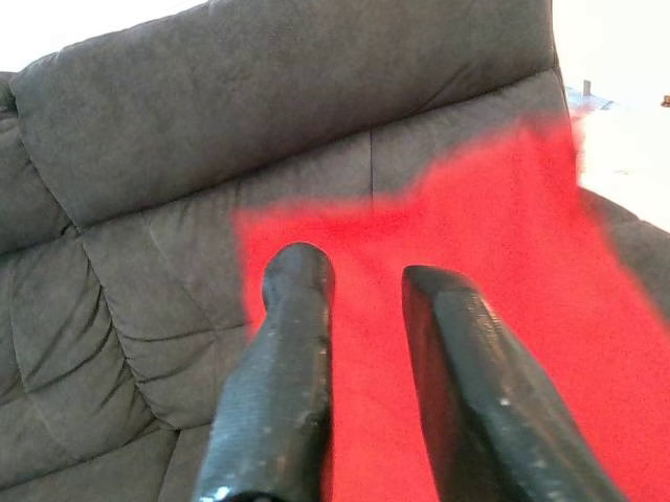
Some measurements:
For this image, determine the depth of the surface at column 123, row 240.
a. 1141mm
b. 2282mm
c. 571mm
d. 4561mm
c
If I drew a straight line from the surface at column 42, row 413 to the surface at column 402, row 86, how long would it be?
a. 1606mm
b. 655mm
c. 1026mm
b
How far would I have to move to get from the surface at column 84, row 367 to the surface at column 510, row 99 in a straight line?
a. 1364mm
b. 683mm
b
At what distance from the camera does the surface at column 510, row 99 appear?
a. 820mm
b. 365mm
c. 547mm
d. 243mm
c
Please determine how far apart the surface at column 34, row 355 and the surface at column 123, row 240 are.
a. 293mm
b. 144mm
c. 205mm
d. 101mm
c
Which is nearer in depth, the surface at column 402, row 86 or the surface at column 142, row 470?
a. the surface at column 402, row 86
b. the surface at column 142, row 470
a
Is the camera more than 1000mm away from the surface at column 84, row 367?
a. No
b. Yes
a
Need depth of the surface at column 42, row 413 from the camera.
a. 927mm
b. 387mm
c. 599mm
c
